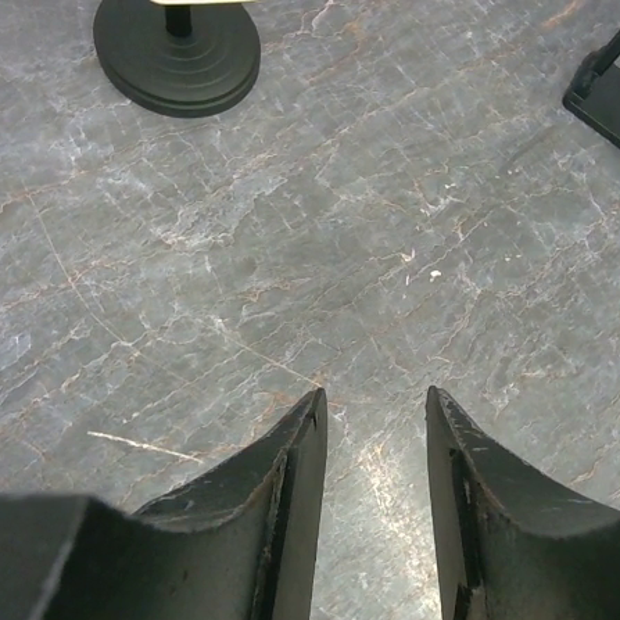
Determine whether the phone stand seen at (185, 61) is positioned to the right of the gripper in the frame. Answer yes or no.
No.
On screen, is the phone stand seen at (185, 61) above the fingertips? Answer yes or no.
Yes.
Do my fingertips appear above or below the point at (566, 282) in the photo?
The fingertips appear below the point at (566, 282) in the photo.
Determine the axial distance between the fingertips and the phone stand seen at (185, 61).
About 30.4 cm along the axis.
